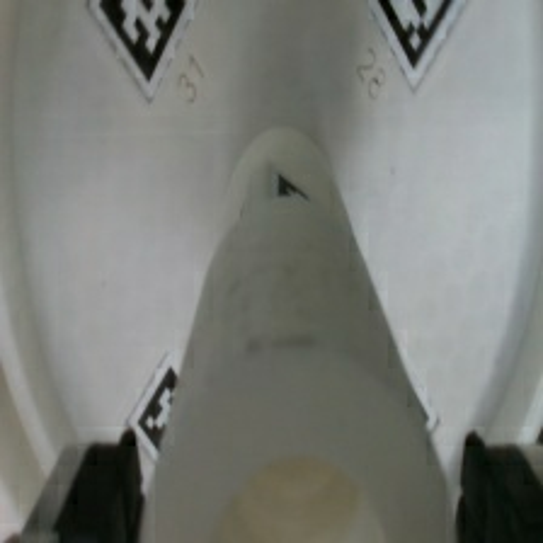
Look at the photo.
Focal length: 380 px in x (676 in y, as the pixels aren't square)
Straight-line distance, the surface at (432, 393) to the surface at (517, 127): 0.06 m.
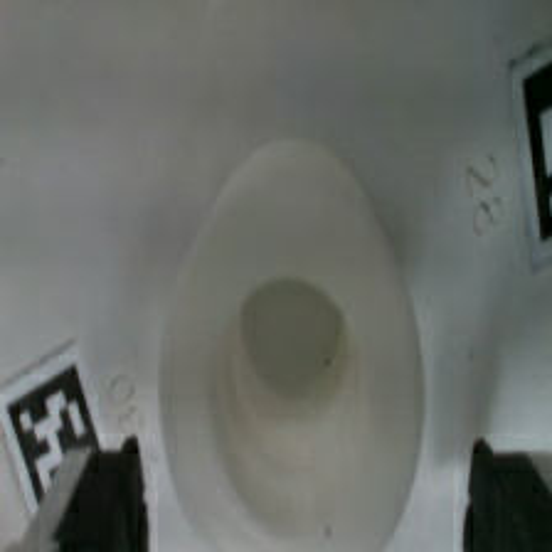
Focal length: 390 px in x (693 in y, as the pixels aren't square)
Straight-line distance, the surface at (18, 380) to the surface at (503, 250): 0.11 m.
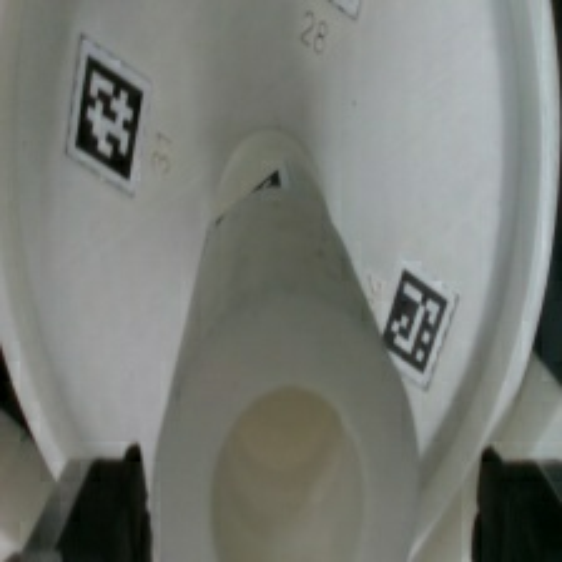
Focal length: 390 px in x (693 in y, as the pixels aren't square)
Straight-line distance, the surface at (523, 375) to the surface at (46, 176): 0.19 m.
